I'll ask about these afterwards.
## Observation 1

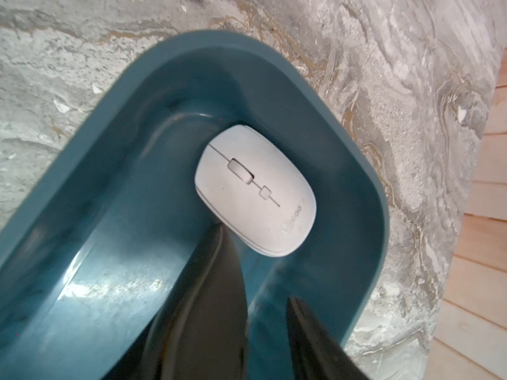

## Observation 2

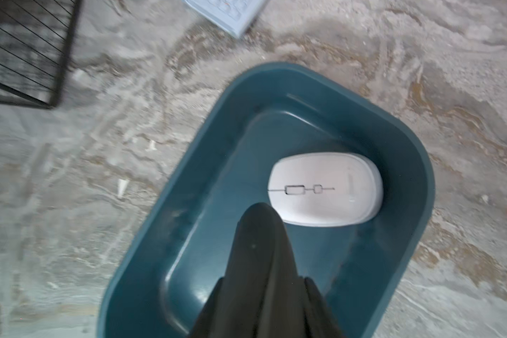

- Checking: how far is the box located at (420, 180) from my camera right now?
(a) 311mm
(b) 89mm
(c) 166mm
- c
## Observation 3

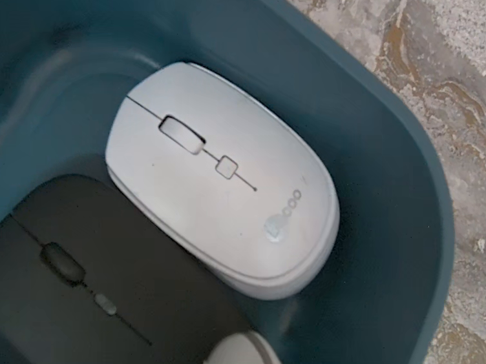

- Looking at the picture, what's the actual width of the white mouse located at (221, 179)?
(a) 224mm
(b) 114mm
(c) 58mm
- c
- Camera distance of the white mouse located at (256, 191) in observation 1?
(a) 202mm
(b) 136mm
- b
